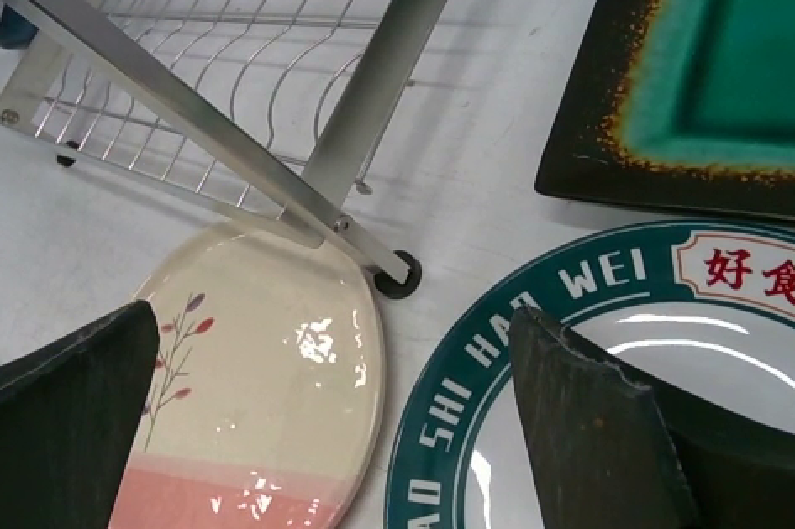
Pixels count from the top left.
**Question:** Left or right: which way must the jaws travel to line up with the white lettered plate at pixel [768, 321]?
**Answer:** It's right for the white lettered plate at pixel [768, 321].

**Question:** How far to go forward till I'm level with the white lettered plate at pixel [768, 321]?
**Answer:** The white lettered plate at pixel [768, 321] is 39 millimeters ahead.

